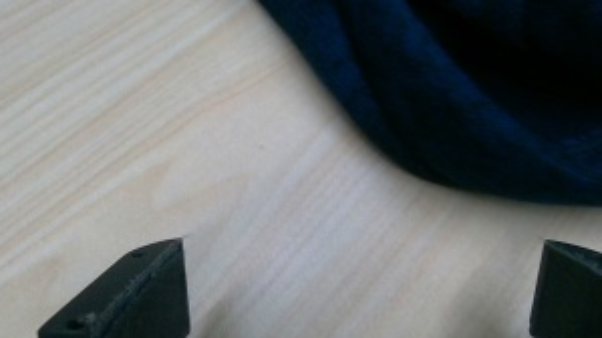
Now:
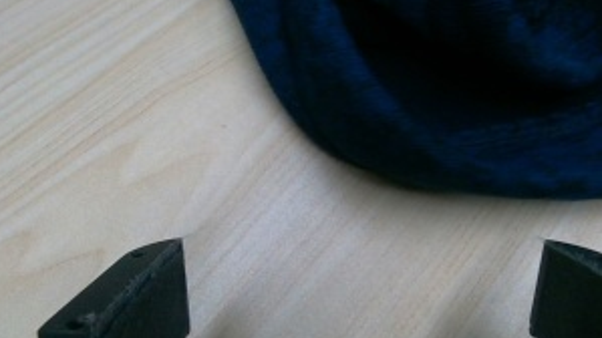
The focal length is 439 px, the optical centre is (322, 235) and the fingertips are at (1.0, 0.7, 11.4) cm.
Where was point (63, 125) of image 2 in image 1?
[93, 144]
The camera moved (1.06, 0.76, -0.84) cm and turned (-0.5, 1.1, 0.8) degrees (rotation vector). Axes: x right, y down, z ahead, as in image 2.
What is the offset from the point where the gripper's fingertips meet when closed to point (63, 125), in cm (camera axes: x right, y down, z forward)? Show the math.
Same point in image 1: (93, 144)
Lens distortion: small
Without the rotation = (93, 144) rotated by (0.5, -1.1, -0.8) degrees = (80, 142)
Shift in x = 80 - 63 = 17 px
Pixels from centre = 80 - 322 = -242 px
Depth = (focal length × move right - pixels from centre × move ahead) / shift = (439 × 1.06 - (-242) × (-0.84)) / 17 = (465.34 - 203.28) / 17 = 262.06 / 17 = 15.4 cm
Right of the camera = (x - centre x) × depth / focal length = (63 - 322) × 15.4 / 439 = -9.1 cm
Down from the camera = (y - centre y) × depth / focal length = (125 - 235) × 15.4 / 439 = -3.9 cm
Offset = (right, down, depth) - fingertips = (-9.1, -3.9, 15.4) - (1.0, 0.7, 11.4) = (-10.1, -4.6, 4.0) cm
Would the fingertips close on that exact spot? no
